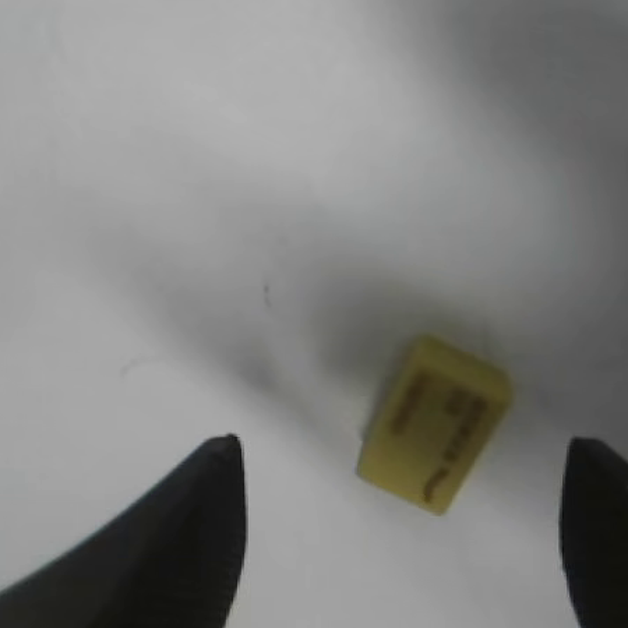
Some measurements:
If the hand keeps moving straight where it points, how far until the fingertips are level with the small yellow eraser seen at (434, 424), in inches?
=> 1.0 inches.
